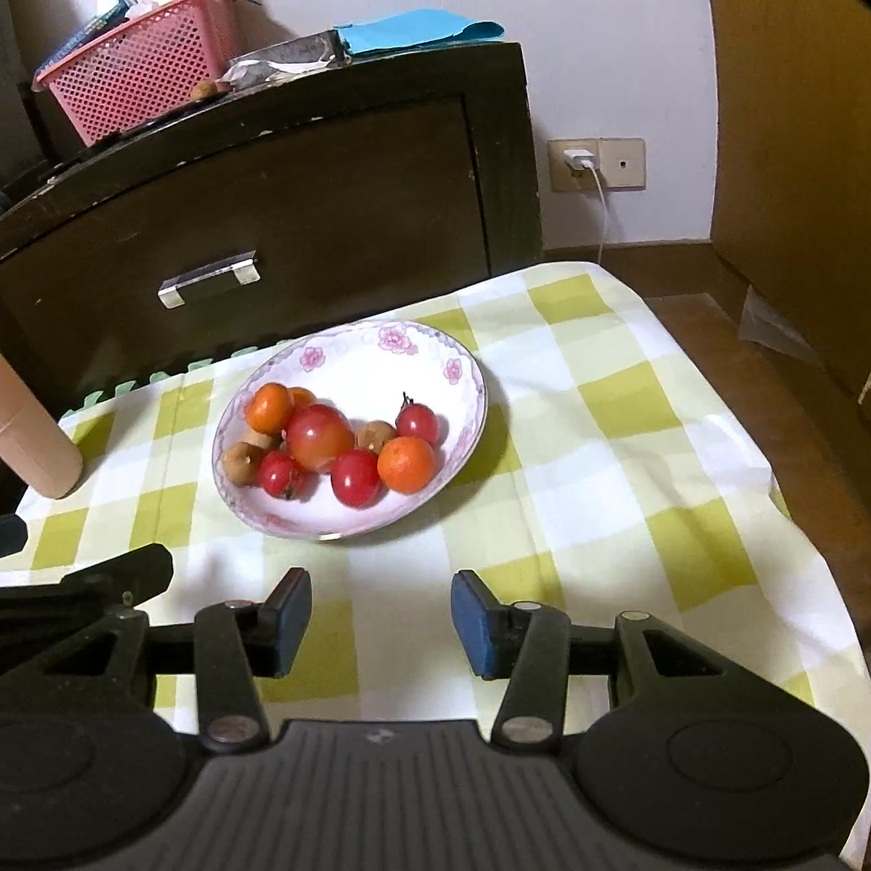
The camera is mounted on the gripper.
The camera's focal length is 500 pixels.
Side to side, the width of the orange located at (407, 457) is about 1.3 inches.
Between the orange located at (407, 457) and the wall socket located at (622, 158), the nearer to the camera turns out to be the orange.
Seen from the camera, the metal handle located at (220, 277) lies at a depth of 14.6 inches.
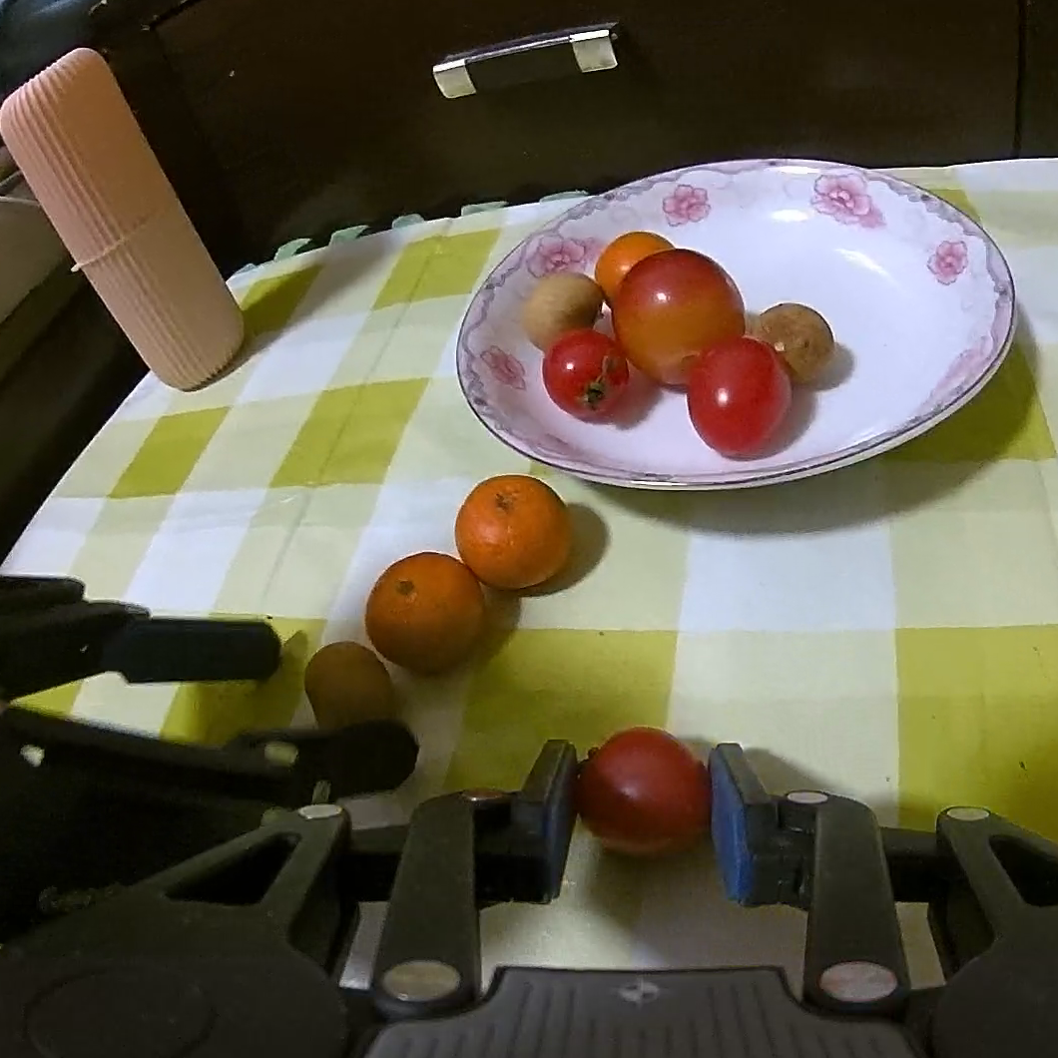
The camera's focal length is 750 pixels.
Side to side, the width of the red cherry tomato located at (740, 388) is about 1.2 inches.
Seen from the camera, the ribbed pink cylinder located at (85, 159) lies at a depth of 8.4 inches.
